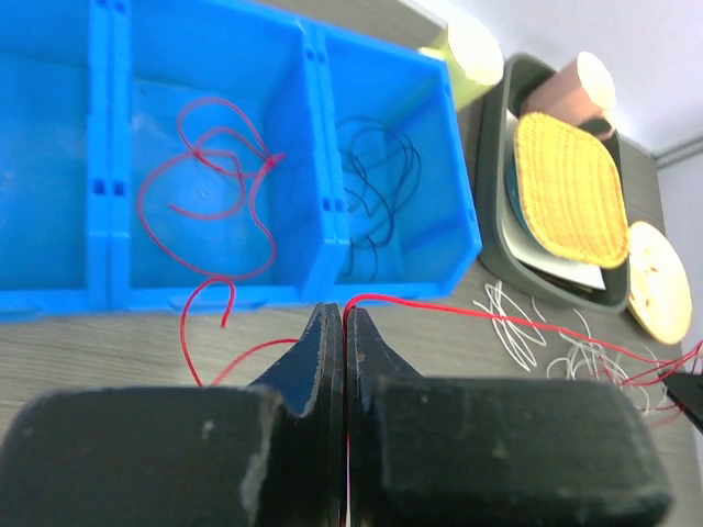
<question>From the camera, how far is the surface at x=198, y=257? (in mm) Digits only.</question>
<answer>380</answer>
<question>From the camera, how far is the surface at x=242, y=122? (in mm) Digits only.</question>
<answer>433</answer>
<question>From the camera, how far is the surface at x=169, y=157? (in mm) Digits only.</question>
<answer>390</answer>
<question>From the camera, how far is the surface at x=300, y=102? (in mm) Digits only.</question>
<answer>362</answer>
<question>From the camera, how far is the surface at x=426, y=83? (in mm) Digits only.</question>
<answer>445</answer>
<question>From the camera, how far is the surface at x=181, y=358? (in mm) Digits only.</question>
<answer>355</answer>
